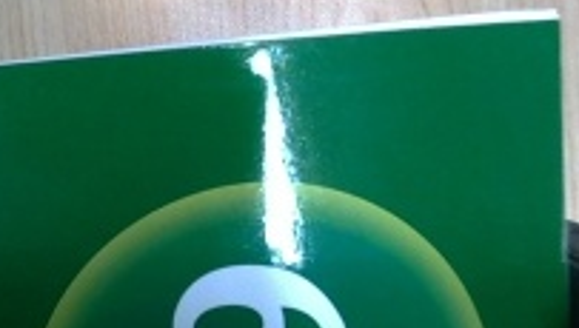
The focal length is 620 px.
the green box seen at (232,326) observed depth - 6.8 cm.
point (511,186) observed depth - 7.2 cm.
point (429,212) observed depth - 7.0 cm.
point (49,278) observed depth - 6.5 cm.
